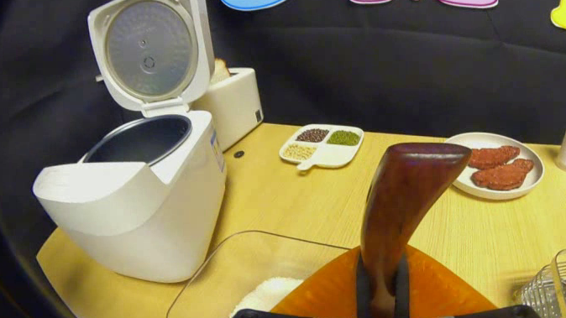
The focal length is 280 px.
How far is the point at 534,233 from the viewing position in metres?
0.228

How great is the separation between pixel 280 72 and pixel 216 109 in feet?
0.804

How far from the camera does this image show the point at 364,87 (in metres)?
0.621

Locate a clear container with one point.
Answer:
[244, 289]

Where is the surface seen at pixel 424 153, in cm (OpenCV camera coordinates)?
(4.4, -0.1, 7.5)

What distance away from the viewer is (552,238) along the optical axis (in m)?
0.205

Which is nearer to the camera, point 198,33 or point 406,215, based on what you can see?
point 406,215

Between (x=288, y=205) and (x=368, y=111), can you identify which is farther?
(x=368, y=111)

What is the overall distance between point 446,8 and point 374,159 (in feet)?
1.371

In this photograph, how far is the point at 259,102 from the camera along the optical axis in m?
0.683

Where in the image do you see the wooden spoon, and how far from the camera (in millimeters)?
(402,201), 85 millimeters

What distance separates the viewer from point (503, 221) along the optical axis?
0.272 meters

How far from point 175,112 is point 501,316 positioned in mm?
490

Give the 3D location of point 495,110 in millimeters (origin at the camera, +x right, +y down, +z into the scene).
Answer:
(506, -127, 490)

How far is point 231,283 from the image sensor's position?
0.307 meters

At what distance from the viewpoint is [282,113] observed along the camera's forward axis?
772 millimetres

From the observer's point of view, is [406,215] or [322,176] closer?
[406,215]

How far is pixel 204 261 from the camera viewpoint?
336mm

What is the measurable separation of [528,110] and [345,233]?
1.884 feet
